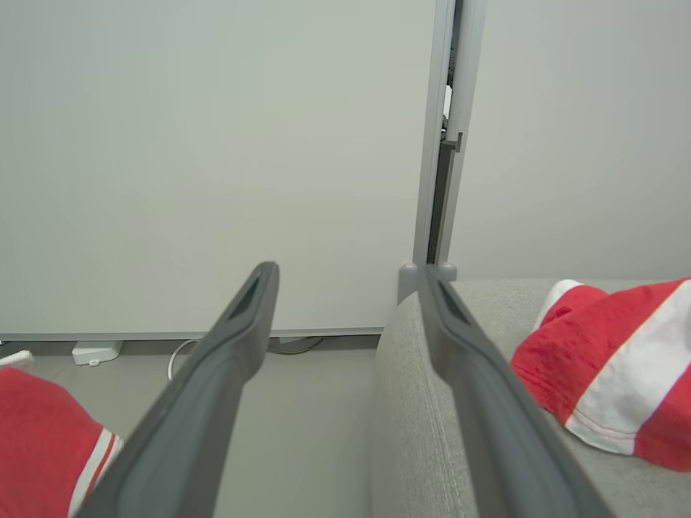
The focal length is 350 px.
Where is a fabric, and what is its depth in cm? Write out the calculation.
Position in the image: (656, 362)
Edges: (659, 283), (680, 471)
Apparent span = sqrt((680 - 659)^2 + (471 - 283)^2) = 189 px
Actual span ≈ 11.9 cm
Distance from the camera = focal length * actual span / apparent span = 350 * 11.9 / 189 = 22.0 cm
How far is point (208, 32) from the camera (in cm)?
53.5
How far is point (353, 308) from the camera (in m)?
0.780
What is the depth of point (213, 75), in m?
0.563
